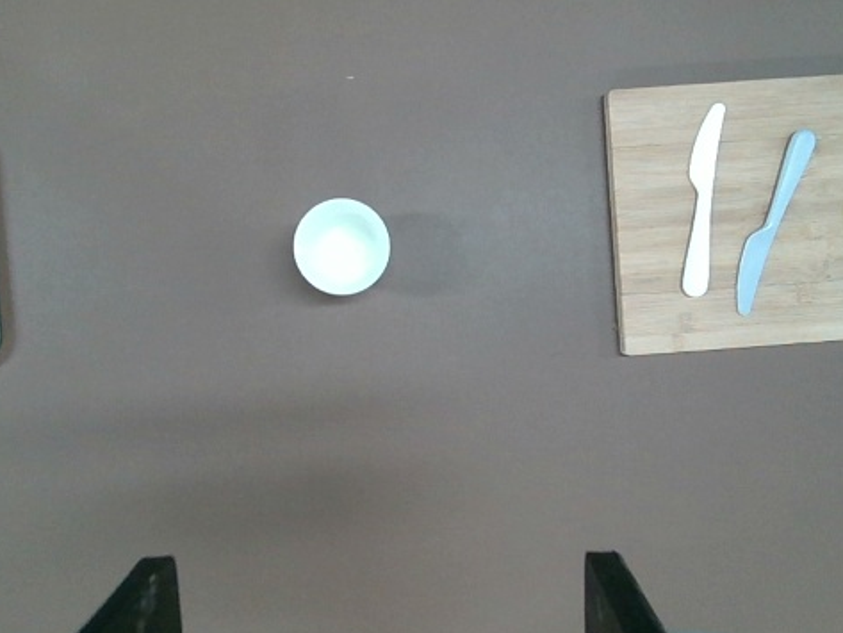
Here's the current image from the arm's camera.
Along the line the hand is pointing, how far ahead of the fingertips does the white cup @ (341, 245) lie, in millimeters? Still 415 mm.
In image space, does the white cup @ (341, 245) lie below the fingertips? No.
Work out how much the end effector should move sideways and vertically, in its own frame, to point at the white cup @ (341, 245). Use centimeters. Shift 5.5 cm to the left and 6.9 cm up.
